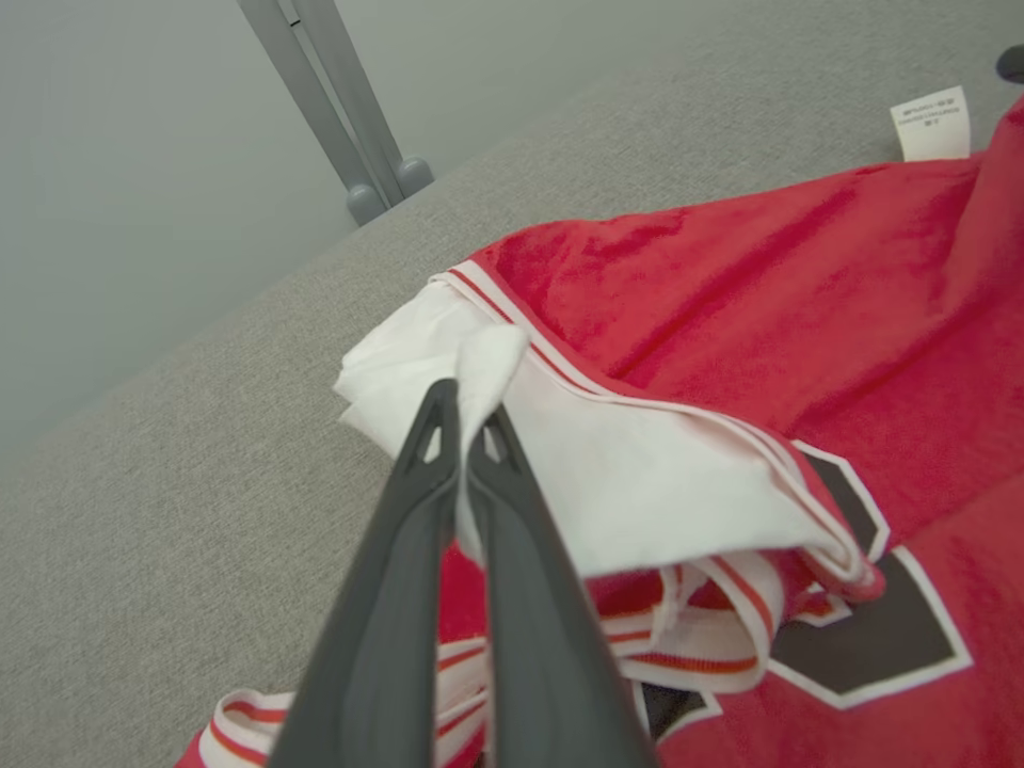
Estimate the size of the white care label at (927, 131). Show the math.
Real size ≈ 2.7 cm
Opposite edges: (900, 140), (968, 119)
Apparent size = sqrt((968 - 900)^2 + (140 - 119)^2) = 71 px
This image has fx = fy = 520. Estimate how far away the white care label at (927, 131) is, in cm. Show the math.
Depth = focal length * real size / apparent size = 520 * 2.7 / 71 = 19.8 cm
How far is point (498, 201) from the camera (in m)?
0.302
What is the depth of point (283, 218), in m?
0.608
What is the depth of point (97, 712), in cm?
19.2
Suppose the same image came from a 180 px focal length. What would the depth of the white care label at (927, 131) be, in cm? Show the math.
Depth = focal length * real size / apparent size = 180 * 2.7 / 71 = 6.8 cm
